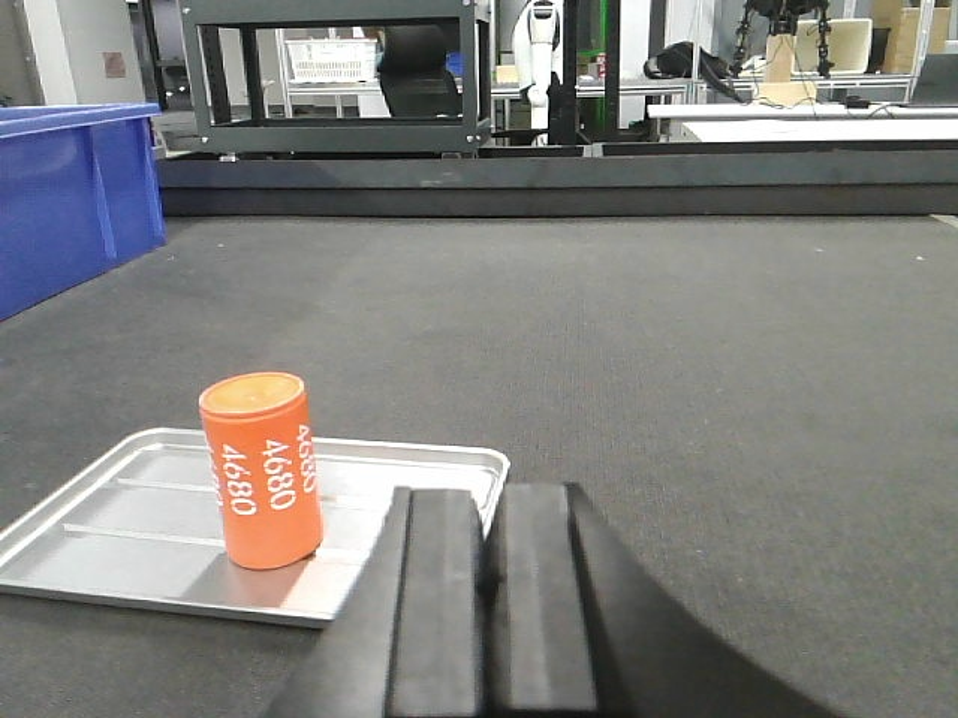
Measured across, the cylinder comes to four centimetres.
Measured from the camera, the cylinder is thirty-two centimetres away.
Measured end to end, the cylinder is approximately nine centimetres.
